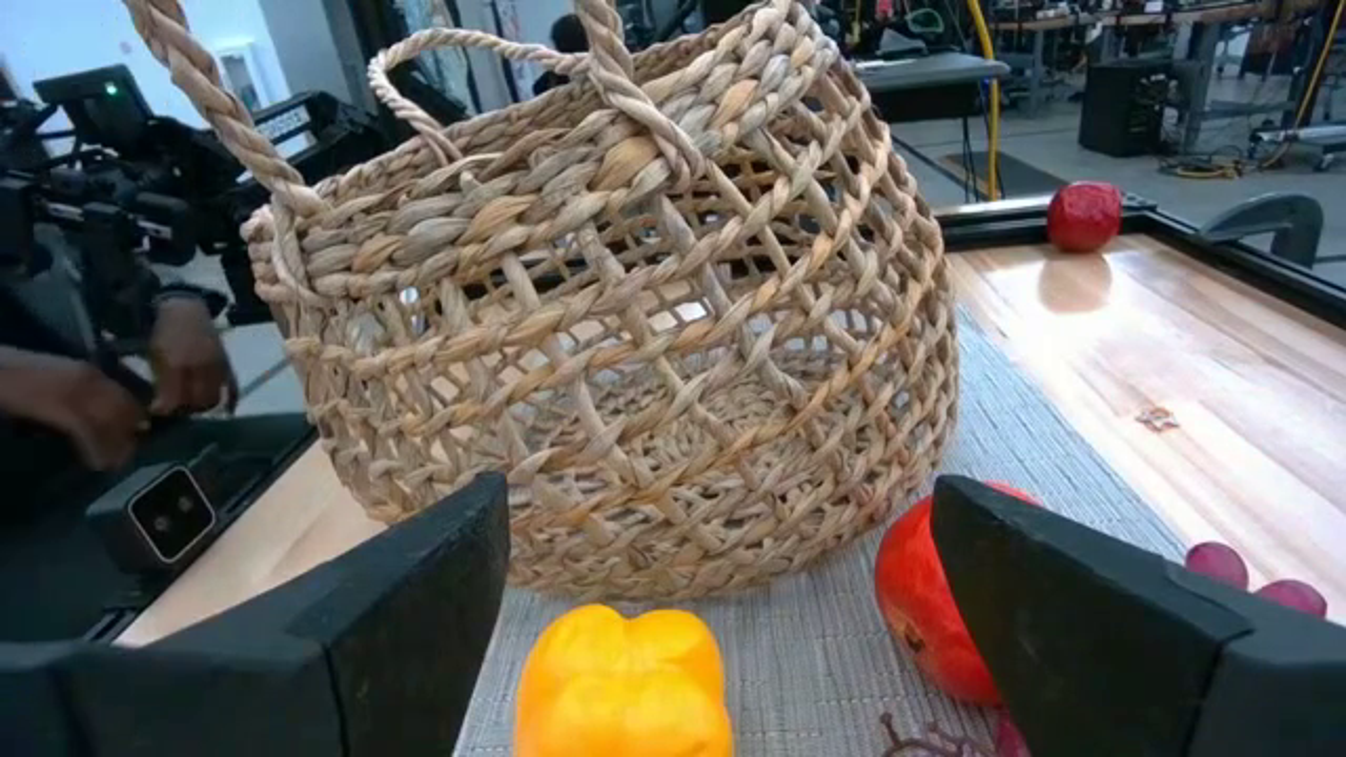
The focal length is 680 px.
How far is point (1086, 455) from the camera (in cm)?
36.8
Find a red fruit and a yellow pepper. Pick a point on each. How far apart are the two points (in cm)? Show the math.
Red fruit: pixel (1086, 202), depth ~ 62.5 cm
Yellow pepper: pixel (623, 676), depth ~ 18.9 cm
Offset across the image ~ 47.1 cm
Depth offset = 62.5 - 18.9 = 43.6 cm
Total distance = sqrt(offset across the image**2 + depth offset**2) = sqrt(47.1**2 + 43.6**2) = 64.2 cm
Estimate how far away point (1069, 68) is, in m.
5.39
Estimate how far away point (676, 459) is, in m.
0.23
